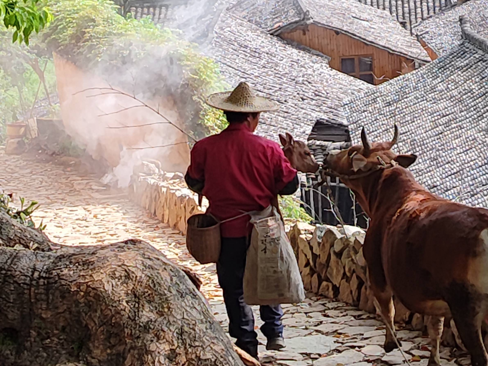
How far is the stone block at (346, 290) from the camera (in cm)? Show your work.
Endpoints: (345, 280), (343, 302)
Actual span: about 21.7 cm
Apparent span = sqrt((345 - 343)^2 + (302 - 280)^2) = 22 px
Focal length: about 940 px
Depth = focal length * actual span / apparent span = 940 * 21.7 / 22 = 927.2 cm
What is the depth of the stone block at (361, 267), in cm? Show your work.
Endpoints: (361, 246), (363, 281)
Actual span: about 31.8 cm
Apparent span = sqrt((363 - 361)^2 + (281 - 246)^2) = 35 px
Depth = focal length * actual span / apparent span = 940 * 31.8 / 35 = 854.1 cm
